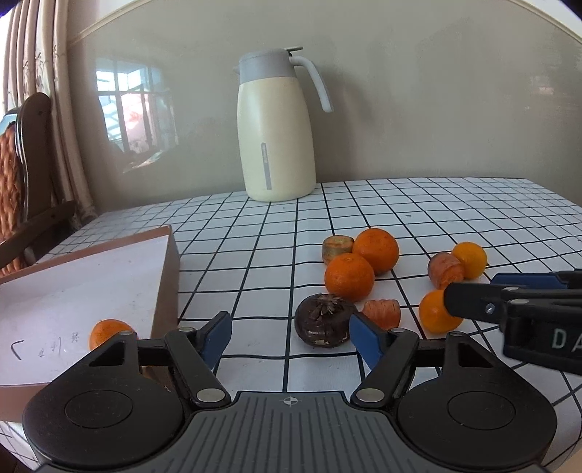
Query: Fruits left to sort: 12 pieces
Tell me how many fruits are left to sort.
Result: 12 pieces
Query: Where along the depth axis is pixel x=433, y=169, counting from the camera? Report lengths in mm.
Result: Looks like 547 mm.
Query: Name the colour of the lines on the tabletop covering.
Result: Black
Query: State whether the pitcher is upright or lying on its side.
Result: Upright
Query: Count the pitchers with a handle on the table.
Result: One
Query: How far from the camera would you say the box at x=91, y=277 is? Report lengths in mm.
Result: Maybe 267 mm.
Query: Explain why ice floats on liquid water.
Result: Ice floats because it is less dense than liquid water.
